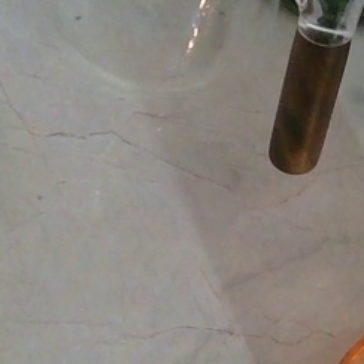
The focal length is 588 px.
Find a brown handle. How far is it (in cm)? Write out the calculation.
Pixel: (307, 106)
Edges: (278, 97), (332, 112)
Size in the image = √((332 - 278)² + (112 - 97)²) = 56 px
Physical size ≈ 2.2 cm
Depth = focal length × physical size / size in the image = 588 × 2.2 / 56 = 23.1 cm
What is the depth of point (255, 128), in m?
0.28
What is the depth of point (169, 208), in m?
0.26
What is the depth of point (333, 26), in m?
0.20
